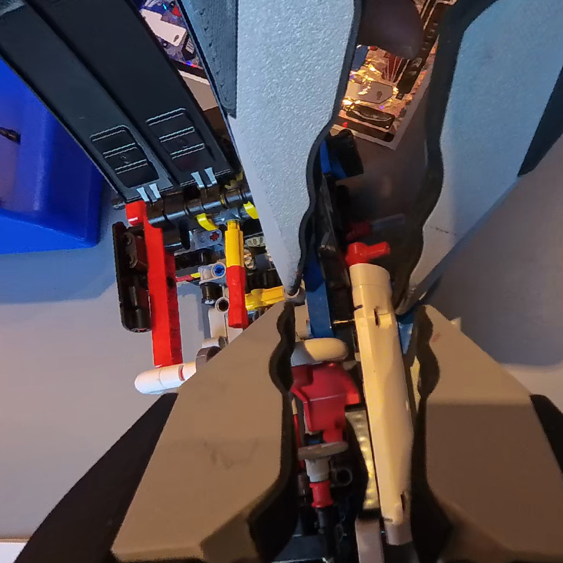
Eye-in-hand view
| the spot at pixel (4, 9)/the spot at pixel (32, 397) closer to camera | the spot at pixel (4, 9) |
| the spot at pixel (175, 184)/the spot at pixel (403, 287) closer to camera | the spot at pixel (403, 287) |
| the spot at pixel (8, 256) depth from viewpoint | 286mm |
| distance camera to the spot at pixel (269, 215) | 132mm |
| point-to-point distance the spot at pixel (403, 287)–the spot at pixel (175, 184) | 97mm |
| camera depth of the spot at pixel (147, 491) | 71mm |
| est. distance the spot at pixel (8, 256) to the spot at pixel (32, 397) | 88mm |
